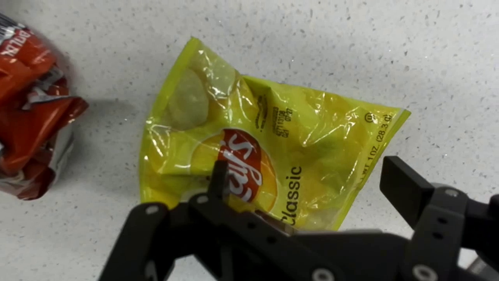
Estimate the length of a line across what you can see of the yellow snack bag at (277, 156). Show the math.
Physical span ≈ 14.7 cm
Edge pixels: (150, 113), (362, 186)
Span in pixels = √((362 − 150)² + (186 − 113)²) = 224 px
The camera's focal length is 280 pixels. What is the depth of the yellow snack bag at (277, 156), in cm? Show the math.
Depth = focal length × physical span ÷ span in pixels = 280 × 14.7 ÷ 224 = 18.4 cm
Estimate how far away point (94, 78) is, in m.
0.195
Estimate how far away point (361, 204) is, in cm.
23.3
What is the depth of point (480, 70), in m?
0.189
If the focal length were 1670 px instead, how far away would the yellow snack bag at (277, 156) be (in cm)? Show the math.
Depth = focal length × physical span ÷ span in pixels = 1670 × 14.7 ÷ 224 = 109.6 cm
